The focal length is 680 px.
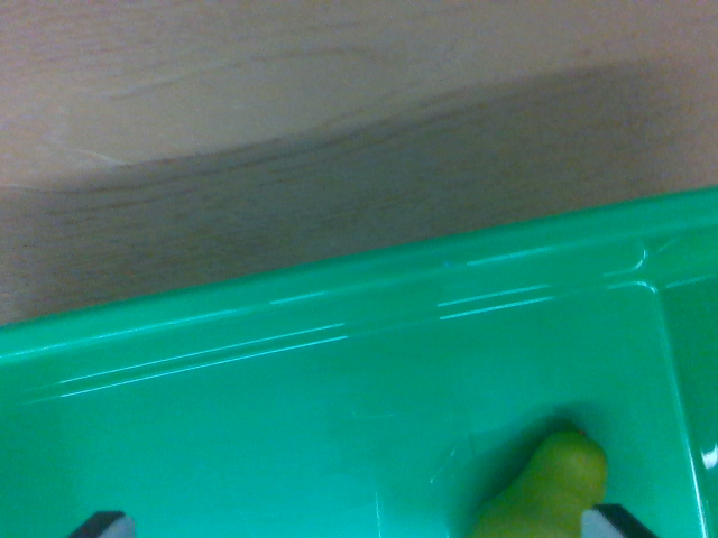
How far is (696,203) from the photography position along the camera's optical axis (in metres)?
0.210

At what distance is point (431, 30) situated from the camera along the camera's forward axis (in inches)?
13.39

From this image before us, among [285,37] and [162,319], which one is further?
[285,37]

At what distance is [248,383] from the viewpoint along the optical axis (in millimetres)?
339

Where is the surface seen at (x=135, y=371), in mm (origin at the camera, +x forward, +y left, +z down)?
(338, 112, 47)

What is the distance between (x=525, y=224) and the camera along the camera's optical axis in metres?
0.214

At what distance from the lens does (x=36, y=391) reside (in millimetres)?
337

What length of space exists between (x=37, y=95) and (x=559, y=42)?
259 millimetres

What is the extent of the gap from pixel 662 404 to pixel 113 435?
0.269 metres

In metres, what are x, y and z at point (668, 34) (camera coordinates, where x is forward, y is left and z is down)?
(0.338, -0.149, -0.119)

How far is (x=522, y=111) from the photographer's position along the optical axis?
339 millimetres

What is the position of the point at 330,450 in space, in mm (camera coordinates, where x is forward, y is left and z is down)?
(339, 17, 86)

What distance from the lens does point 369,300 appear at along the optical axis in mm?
334

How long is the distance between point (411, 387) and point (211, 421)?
100 mm

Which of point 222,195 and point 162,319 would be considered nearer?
point 162,319

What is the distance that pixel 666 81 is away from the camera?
33.8cm

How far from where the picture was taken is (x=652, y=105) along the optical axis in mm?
339

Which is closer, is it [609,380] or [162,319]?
[162,319]

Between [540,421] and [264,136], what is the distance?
0.644 ft

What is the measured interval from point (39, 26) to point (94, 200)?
9.1cm

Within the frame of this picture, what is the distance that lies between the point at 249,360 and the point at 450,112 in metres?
0.158
